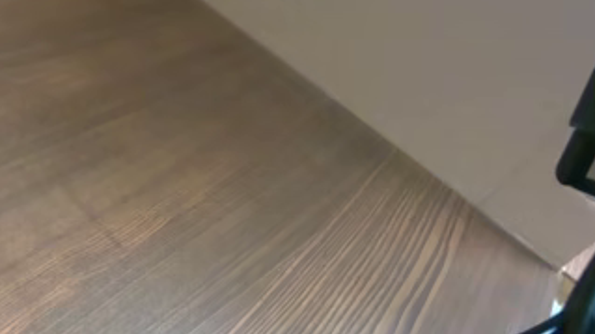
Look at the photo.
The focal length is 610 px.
1. What's the front-to-back distance from the spot at pixel 592,114 to the spot at pixel 519,4, relative to the camera, in cm? Leave out the unit.
58
2. What's the front-to-back distance from the spot at pixel 34,306 to the spot at pixel 116,196, relative to the camera, in cm? Leave out the unit.
13
3. What's the front-to-back distance from the spot at pixel 310,185 to the spot at pixel 310,0, relative to the camera, in cm? Leave out the unit.
14
4. What's the z-distance of the spot at pixel 219,83 from the camera, in cm? Leave out the unit.
82
5. Estimate the real-world distance between the spot at pixel 310,185 and the spot at pixel 592,114. Answer in cm. Leave out the unit.
55
